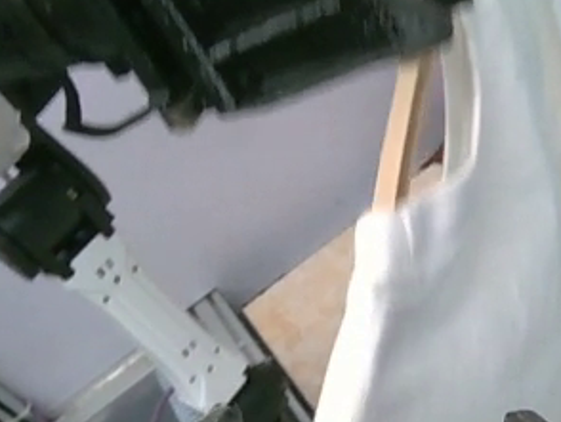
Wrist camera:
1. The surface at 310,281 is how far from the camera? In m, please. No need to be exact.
around 0.99 metres
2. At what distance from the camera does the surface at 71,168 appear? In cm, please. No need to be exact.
around 60 centimetres
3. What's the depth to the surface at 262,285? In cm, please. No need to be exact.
around 108 centimetres
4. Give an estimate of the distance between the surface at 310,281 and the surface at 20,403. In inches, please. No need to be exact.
around 16 inches
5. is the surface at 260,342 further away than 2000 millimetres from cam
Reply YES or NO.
NO
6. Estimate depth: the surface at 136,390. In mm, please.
around 1001 millimetres
